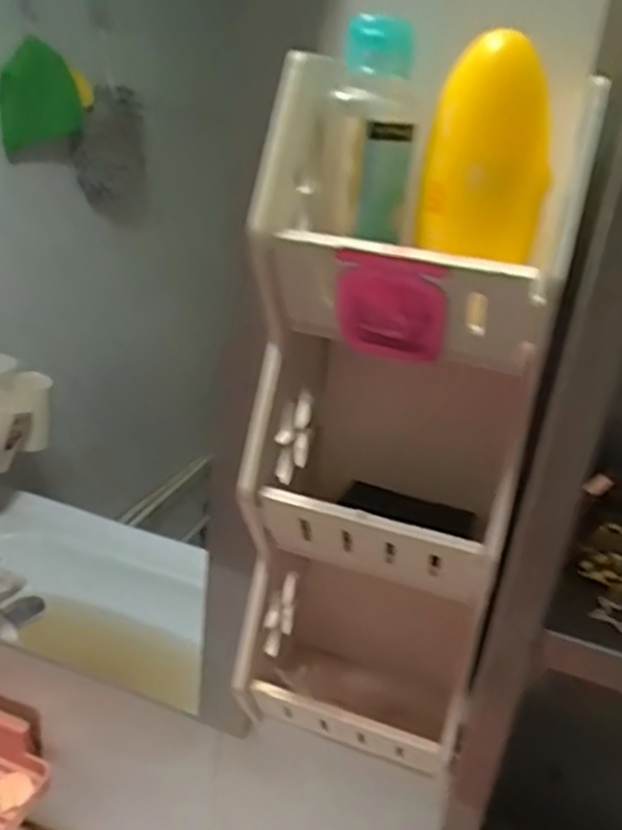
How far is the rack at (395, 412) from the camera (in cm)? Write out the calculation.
Edge pixels: (589, 76), (430, 775)
Real size ≈ 36.9 cm
Size in pixels = sqrt((589 - 430)^2 + (775 - 76)^2) = 717 px
Focal length ≈ 720 px
Depth = focal length * real size / size in pixels = 720 * 36.9 / 717 = 37.1 cm
